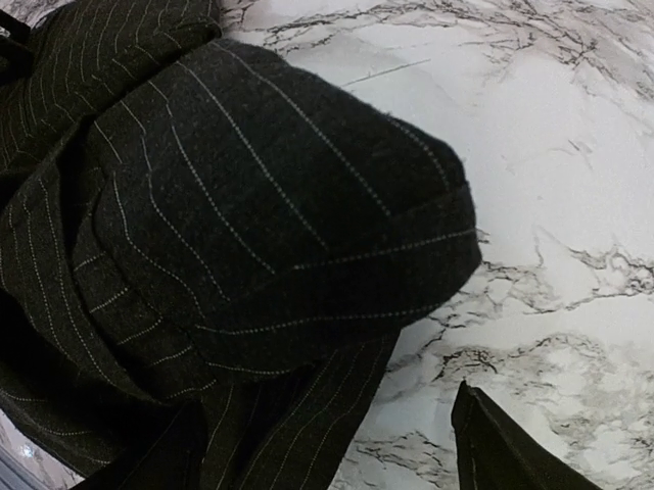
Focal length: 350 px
For the cloth at x=228, y=234, give the up-or-down offset from the gripper's boresight in the wrist image. Report lengths in millimeters.

60 mm up

What side-to-side motion aligns the claw with the cloth at x=228, y=234? Report lengths in millimeters.

18 mm left

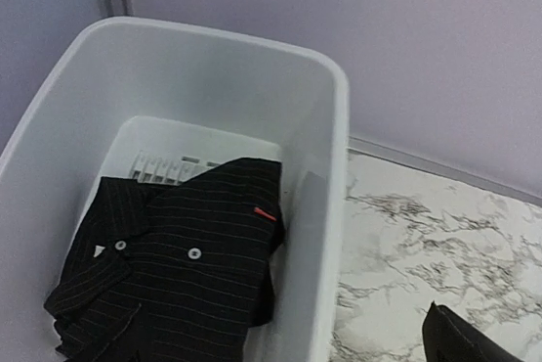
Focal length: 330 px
For the white bin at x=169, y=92, give the up-or-down offset from the gripper's boresight in the wrist image. Report lengths in millimeters.

3 mm up

What side-to-side motion aligns the claw with the white bin? Report lengths in millimeters.

145 mm left

